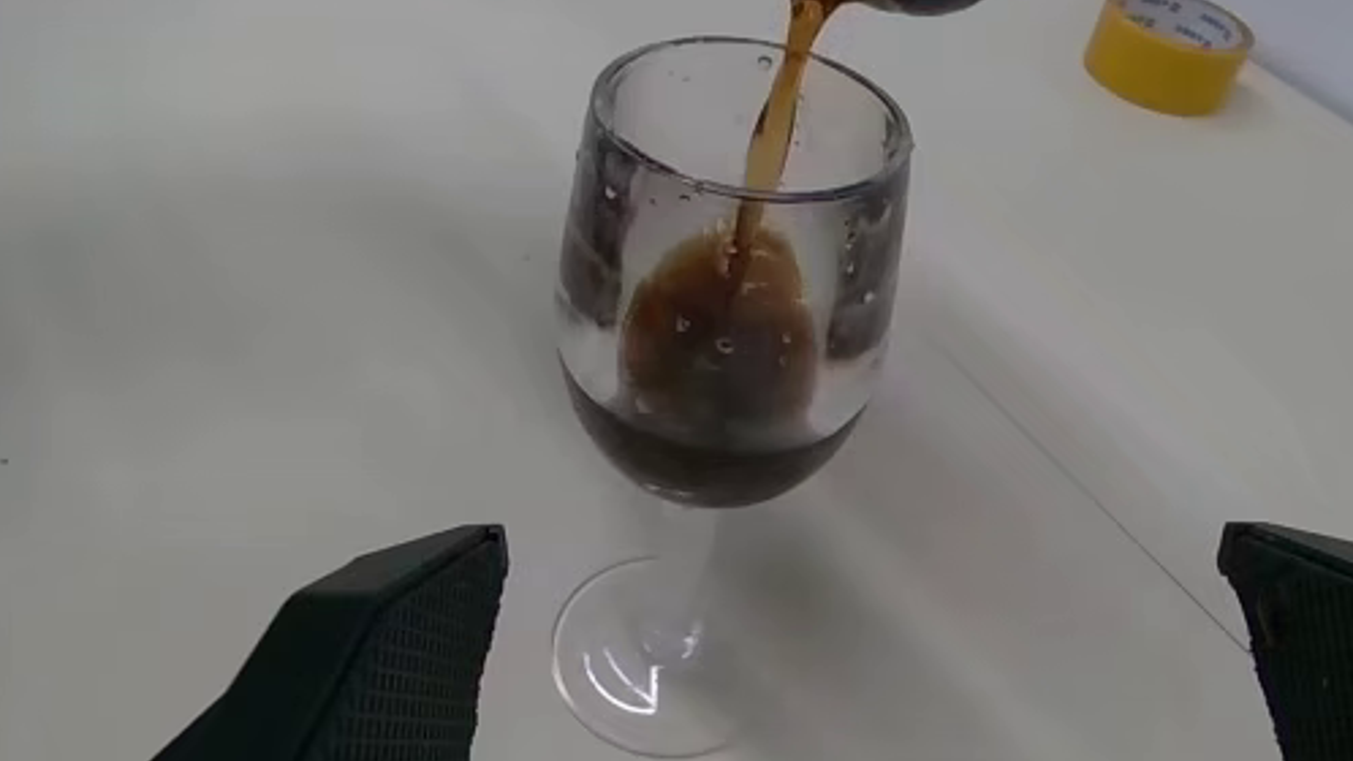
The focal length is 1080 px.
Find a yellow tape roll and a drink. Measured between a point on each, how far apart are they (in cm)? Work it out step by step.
Yellow tape roll: at (1177, 47), depth: about 58.9 cm
Drink: at (775, 112), depth: about 20.7 cm
Offset across the image: about 27.8 cm
Depth offset = 58.9 - 20.7 = 38.2 cm
Straight-line distance = sqrt(offset across the image^2 + depth offset^2) = sqrt(27.8^2 + 38.2^2) = 47.2 cm
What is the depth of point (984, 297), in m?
0.468
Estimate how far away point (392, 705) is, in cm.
7.5
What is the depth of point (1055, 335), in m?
0.459
